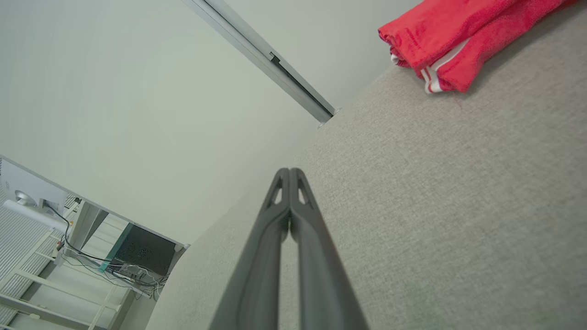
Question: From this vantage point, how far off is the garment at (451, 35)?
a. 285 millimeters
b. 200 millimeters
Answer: b

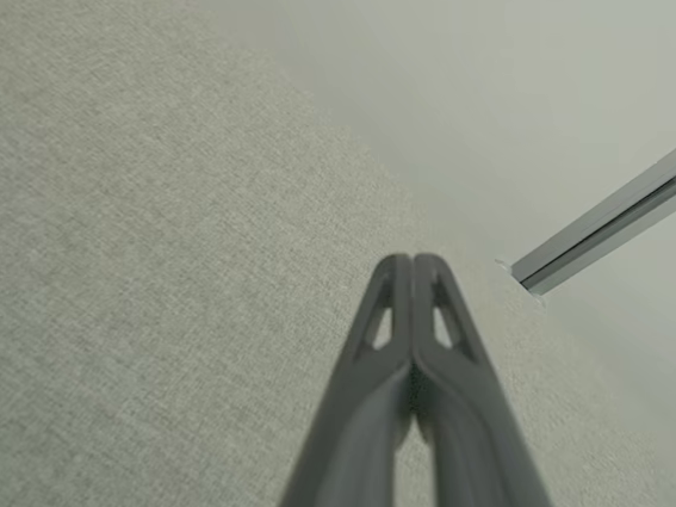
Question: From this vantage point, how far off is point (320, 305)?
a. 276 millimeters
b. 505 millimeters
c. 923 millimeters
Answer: a

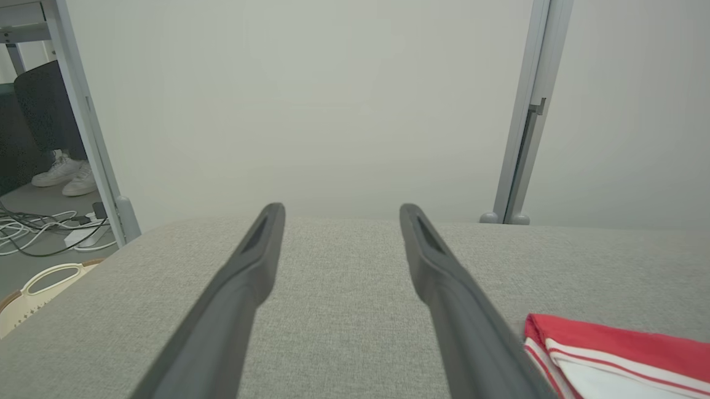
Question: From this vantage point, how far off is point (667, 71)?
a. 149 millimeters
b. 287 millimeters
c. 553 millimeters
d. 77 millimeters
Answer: c

